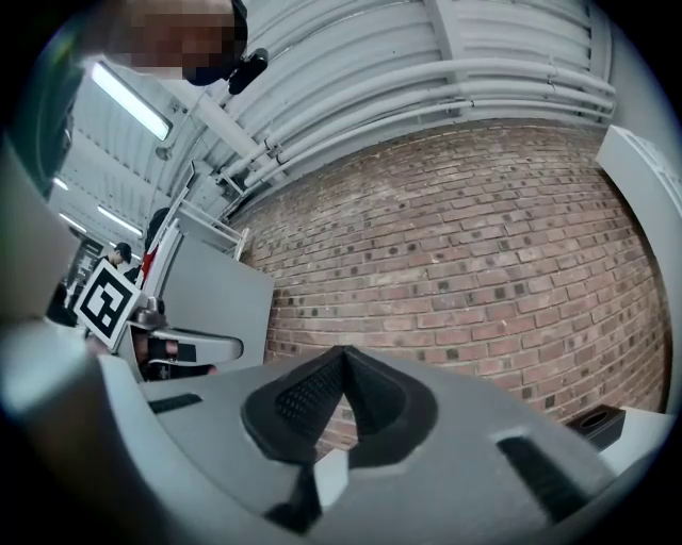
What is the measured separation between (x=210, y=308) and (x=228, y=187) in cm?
177.5

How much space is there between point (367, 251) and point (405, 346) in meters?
0.427

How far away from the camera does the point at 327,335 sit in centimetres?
65.5

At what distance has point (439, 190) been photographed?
0.674m

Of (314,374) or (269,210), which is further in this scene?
(269,210)

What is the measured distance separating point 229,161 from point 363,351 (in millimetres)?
2383

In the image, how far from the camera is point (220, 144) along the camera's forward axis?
1.279m

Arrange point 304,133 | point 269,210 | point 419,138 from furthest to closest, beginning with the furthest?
1. point 269,210
2. point 304,133
3. point 419,138

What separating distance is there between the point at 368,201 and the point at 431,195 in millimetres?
331

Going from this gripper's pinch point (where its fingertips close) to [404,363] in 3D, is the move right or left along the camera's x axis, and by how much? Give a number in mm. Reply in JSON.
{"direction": "right", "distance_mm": 41}

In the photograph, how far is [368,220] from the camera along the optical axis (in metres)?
0.798

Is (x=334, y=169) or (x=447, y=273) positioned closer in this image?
(x=447, y=273)

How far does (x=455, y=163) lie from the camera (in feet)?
2.244

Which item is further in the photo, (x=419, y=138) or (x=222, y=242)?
(x=222, y=242)

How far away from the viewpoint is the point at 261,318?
71.4cm

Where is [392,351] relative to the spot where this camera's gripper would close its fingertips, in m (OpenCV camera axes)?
(0.180, 0.247, 0.412)

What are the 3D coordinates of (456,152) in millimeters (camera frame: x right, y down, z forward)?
(657, -670, 705)

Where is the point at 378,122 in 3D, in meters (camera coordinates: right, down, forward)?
(0.242, -1.001, 0.878)

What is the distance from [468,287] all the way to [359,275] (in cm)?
43.0

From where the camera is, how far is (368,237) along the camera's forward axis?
2.477ft

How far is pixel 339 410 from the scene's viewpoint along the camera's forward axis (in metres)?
0.503

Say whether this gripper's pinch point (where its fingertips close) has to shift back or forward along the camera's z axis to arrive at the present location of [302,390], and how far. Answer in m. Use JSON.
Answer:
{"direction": "back", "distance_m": 0.043}

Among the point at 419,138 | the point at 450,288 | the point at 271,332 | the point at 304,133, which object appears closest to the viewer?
the point at 450,288

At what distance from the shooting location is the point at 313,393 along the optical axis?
71mm

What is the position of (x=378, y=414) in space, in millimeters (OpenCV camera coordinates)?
(18, 76, 65)

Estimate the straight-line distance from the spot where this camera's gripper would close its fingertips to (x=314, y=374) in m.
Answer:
0.034

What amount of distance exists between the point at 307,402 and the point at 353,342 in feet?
1.901
